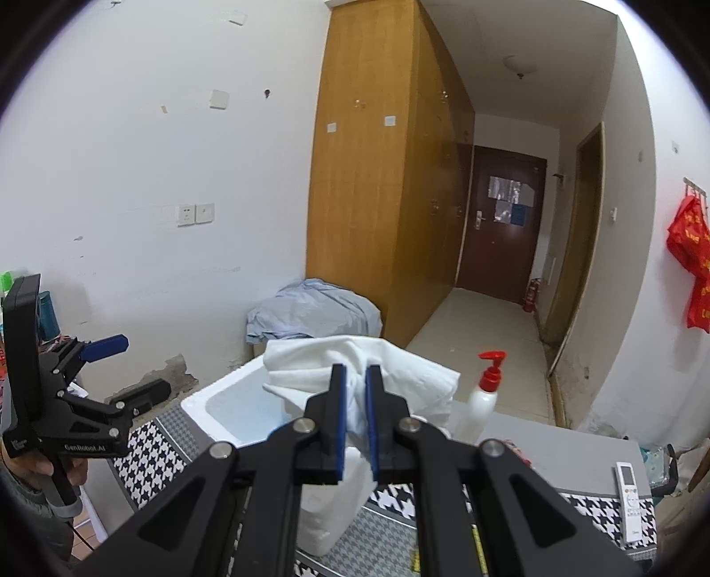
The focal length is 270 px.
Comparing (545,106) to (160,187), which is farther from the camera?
(545,106)

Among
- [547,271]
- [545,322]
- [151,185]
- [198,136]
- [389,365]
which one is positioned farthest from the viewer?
[547,271]

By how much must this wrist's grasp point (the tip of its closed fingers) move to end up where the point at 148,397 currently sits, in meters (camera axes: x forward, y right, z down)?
(0.016, -0.150, 0.033)

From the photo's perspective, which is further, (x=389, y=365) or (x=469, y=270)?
(x=469, y=270)

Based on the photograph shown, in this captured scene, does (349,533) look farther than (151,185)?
No

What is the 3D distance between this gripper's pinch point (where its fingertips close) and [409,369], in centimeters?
2.8

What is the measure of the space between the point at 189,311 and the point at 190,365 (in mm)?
275

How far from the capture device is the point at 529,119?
241.8 cm

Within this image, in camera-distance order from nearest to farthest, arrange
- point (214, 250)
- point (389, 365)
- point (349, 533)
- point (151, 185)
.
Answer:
point (389, 365), point (349, 533), point (151, 185), point (214, 250)

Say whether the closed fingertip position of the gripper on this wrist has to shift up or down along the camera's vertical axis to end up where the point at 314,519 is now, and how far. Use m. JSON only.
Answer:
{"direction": "down", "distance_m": 0.127}

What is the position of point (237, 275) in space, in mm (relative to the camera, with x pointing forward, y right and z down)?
(1261, -587, -133)

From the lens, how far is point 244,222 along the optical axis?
120.6 centimetres

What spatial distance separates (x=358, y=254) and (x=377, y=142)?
63.1 cm

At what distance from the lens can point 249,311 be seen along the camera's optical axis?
4.569 feet

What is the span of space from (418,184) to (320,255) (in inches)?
28.81

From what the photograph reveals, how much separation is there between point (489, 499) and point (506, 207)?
12.466 ft

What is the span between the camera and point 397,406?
0.303ft

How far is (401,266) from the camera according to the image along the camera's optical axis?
1.54 m

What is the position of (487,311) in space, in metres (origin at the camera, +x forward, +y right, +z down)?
(2.976, 1.579, 0.109)

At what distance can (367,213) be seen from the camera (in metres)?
1.40

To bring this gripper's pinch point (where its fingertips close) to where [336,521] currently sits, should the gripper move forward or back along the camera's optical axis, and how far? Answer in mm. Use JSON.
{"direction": "forward", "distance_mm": 69}

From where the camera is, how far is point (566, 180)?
211.3 centimetres

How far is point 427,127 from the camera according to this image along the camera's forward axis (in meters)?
1.38

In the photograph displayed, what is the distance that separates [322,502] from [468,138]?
3.55m

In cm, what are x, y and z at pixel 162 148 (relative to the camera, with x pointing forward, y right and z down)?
(71.9, -74.0, -58.9)

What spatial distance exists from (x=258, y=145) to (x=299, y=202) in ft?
1.49

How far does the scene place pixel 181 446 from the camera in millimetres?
324
